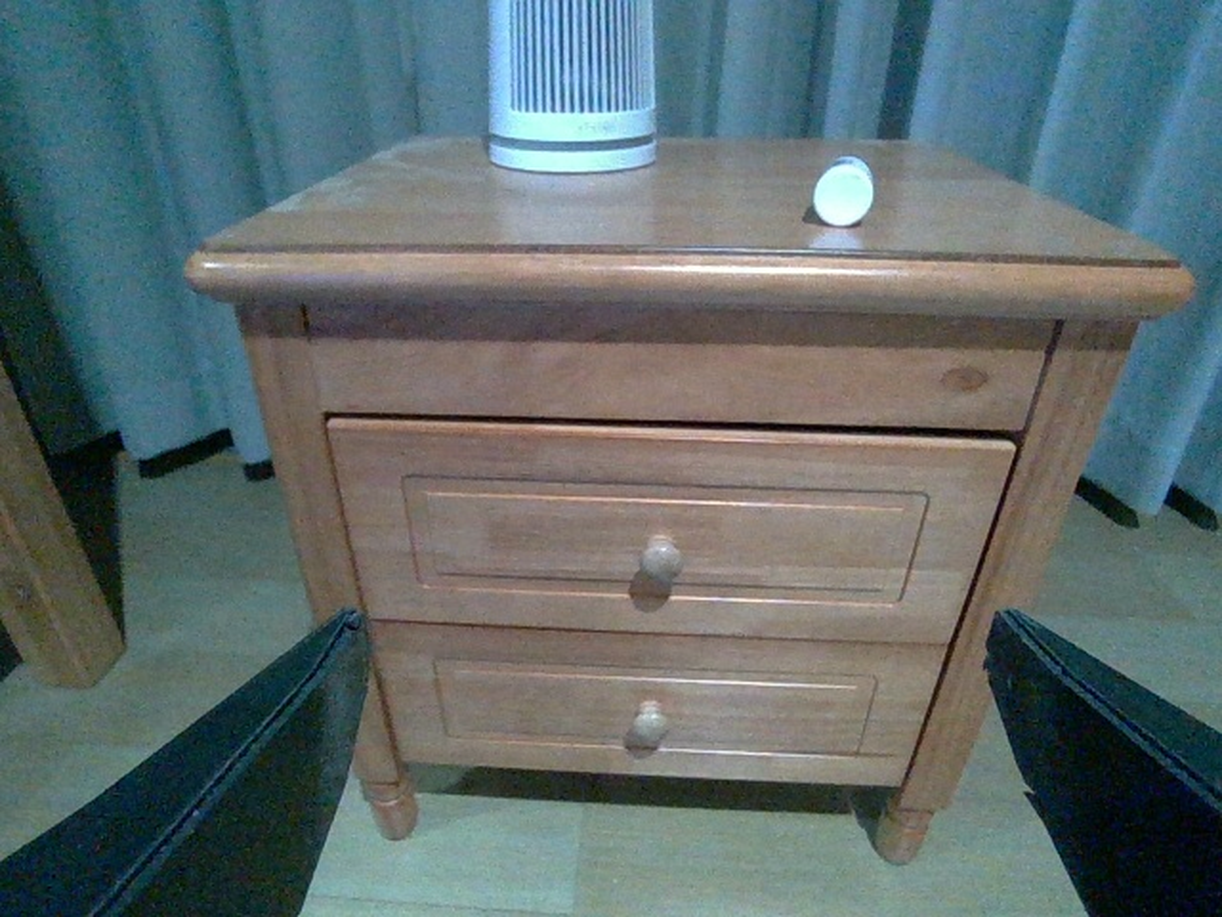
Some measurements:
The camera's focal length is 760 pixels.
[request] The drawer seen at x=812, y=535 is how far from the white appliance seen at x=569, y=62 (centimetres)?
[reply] Straight line: 35.3 cm.
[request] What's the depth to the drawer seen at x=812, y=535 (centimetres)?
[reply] 44.1 cm or so.
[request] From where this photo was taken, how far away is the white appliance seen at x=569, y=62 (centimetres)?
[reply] 51.1 cm from the camera.
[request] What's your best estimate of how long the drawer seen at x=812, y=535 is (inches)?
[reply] About 14.7 in.
